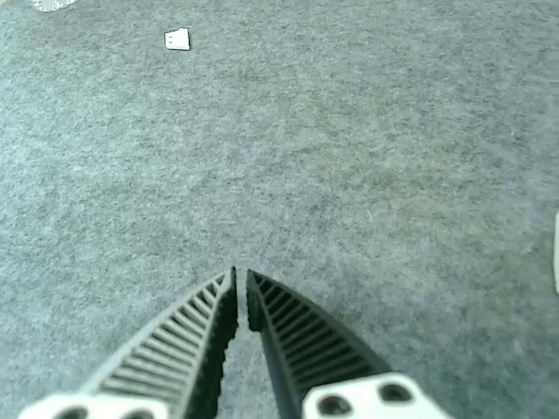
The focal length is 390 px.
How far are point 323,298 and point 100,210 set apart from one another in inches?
5.62

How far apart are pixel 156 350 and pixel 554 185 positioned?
0.21 metres

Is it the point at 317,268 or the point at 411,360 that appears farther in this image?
the point at 317,268

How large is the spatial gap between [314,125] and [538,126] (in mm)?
131

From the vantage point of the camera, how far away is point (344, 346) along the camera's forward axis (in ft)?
0.31

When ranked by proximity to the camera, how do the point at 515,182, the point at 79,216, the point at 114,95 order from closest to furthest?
the point at 515,182 < the point at 79,216 < the point at 114,95

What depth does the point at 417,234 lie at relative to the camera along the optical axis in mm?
201

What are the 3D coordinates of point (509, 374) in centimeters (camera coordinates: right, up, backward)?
(9.4, -6.7, -16.1)

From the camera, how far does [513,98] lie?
246 mm

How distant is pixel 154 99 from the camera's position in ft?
0.96

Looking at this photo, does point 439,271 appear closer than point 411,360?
No

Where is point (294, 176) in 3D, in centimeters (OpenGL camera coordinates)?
(1.0, 2.0, -23.2)

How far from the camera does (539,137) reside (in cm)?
22.6

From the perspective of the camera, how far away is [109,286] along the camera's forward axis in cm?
20.7

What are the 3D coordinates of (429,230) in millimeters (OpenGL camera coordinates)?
(77, -10, -201)

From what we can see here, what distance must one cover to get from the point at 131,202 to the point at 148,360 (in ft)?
0.53

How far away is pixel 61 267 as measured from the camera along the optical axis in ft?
0.71

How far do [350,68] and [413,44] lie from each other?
52mm

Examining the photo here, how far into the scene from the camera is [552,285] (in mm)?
178

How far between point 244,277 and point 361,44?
0.661 ft

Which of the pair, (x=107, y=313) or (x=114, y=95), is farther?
(x=114, y=95)

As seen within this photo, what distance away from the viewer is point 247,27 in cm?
33.0

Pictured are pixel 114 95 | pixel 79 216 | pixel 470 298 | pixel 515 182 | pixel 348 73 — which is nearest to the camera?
pixel 470 298
